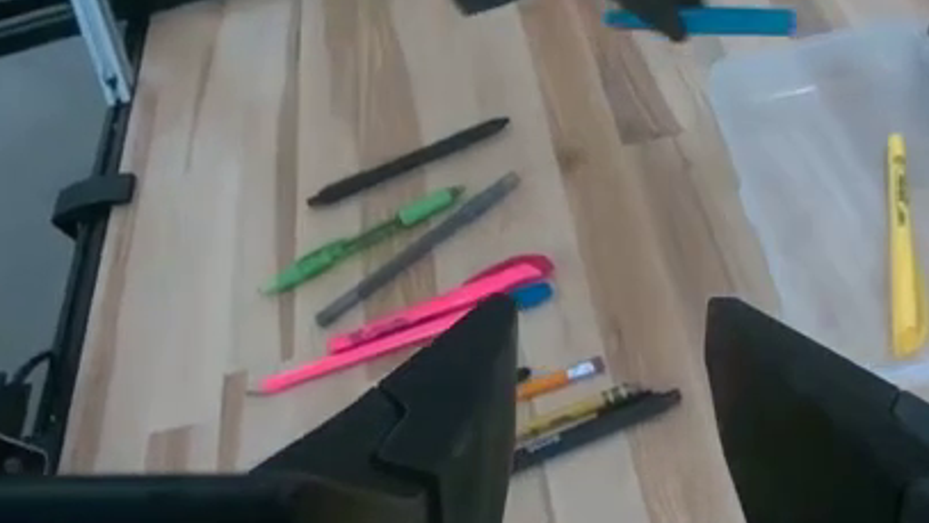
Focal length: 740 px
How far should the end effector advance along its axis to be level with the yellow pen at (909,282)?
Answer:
24.2 centimetres.
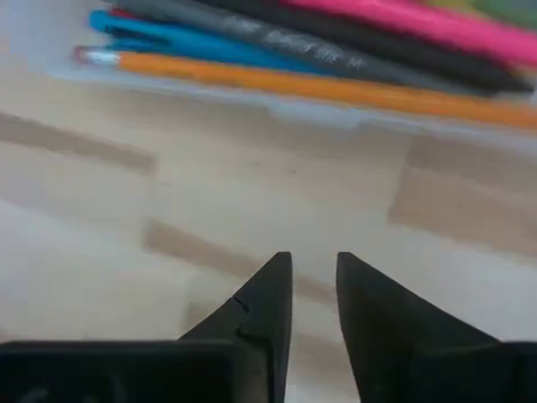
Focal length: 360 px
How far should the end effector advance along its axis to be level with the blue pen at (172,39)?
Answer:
3.9 centimetres.
